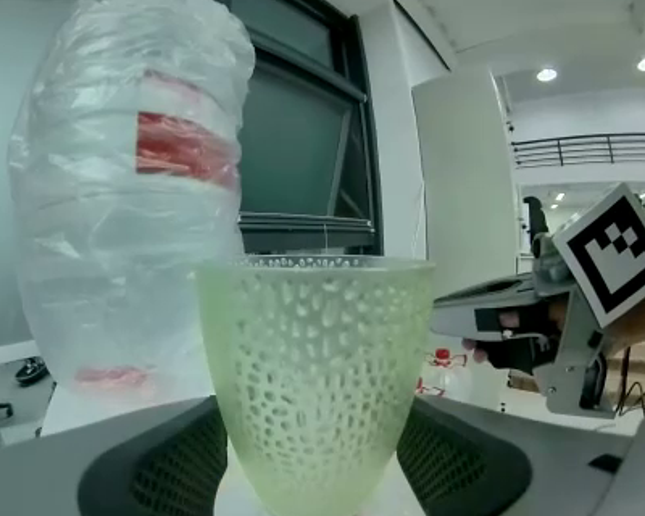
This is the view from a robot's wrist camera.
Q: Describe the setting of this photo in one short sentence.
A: It is an indoor space with white walls, a dark-framed window and ceiling lights.
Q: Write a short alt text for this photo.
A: A pale green textured cup sits between two dark gripper fingers, with a large plastic-wrapped water bottle behind it to the left.
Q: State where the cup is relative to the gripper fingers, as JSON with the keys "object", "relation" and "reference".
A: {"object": "cup", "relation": "between", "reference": "gripper fingers"}
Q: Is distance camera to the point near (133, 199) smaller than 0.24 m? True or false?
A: True
